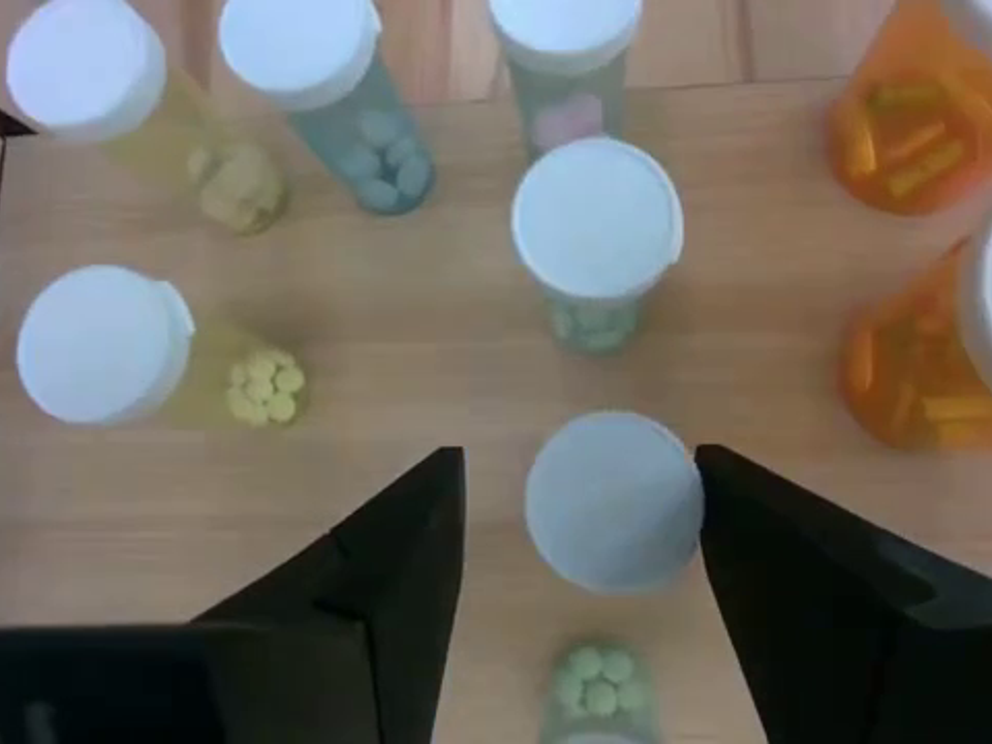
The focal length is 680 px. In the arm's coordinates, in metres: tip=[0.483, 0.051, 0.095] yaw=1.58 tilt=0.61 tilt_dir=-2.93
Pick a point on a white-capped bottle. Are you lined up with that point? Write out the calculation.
White-capped bottle: at (612, 503)
Going straight down, the gripper lands at: (594, 482)
Gap right in the image ≈ 0.003 m
Gap up in the image ≈ -0.003 m
Image right, in the arm's axes = (cos(yaw), sin(yaw)) = (cos(1.58), sin(1.58)) = (-0.009, 1.000)
Image up, in the arm's axes = (-sin(yaw), cos(yaw)) = (-1.000, -0.009)
Move = gap right * image right + gap up * image up = 0.003 * (-0.009, 1.000) + (-0.003) * (-1.000, -0.009) = (0.003, 0.003) m
New position = tip + move = (0.483, 0.051) + (0.003, 0.003) = (0.486, 0.054) m
Distance to move = sqrt(0.003^2 + 0.003^2) = 0.004 m
Lined up (within 0.02 m)? 0.004 < 0.02, so yes
